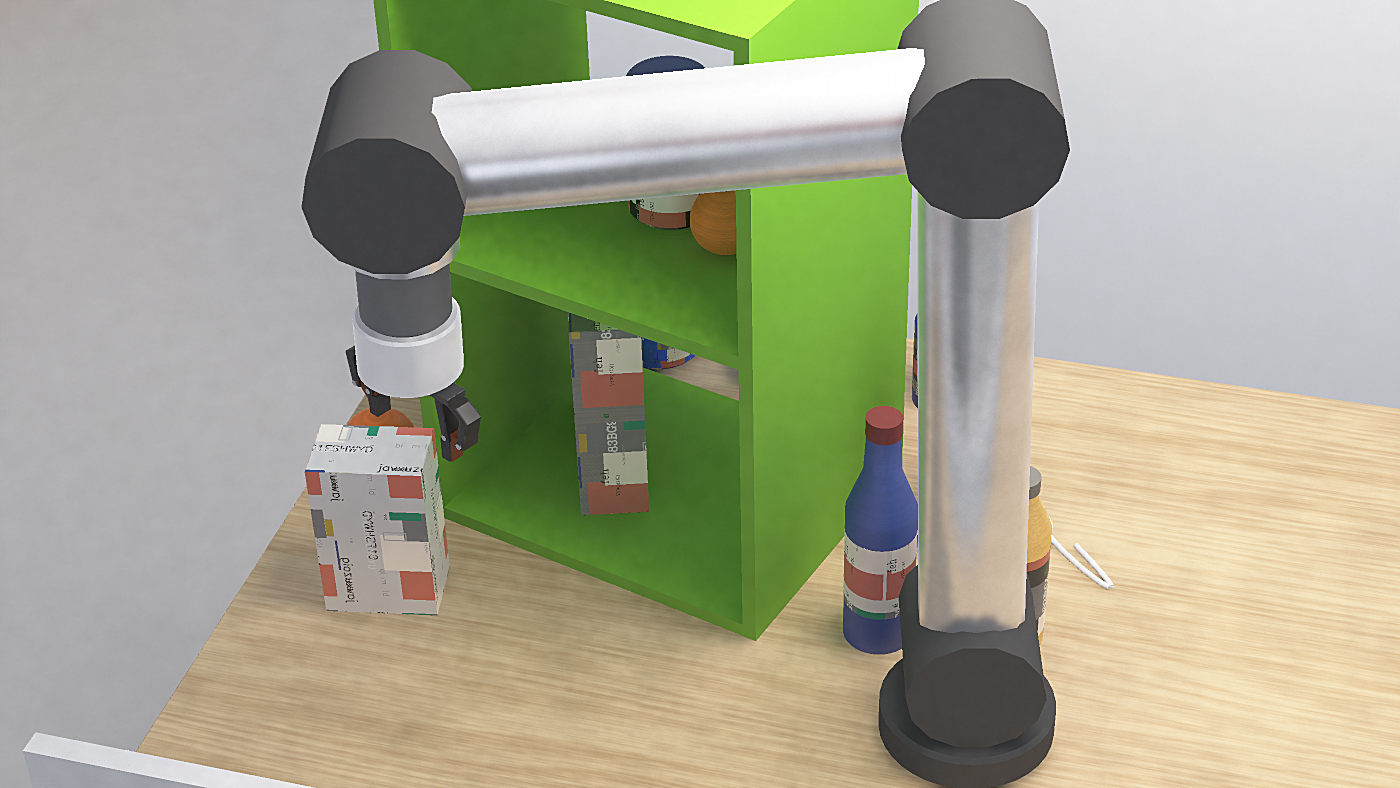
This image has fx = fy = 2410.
A string stretched from point x=1198, y=600 to the box at pixel x=608, y=417 would measure 0.5 m.
Comparing how far the bottle at pixel x=878, y=538 and point x=1155, y=197 are from the camera, the farther is point x=1155, y=197.
Point x=551, y=414 and the bottle at pixel x=878, y=538 are 0.4 m apart.
The distance of point x=383, y=205 from point x=733, y=721 is about 0.6 m.
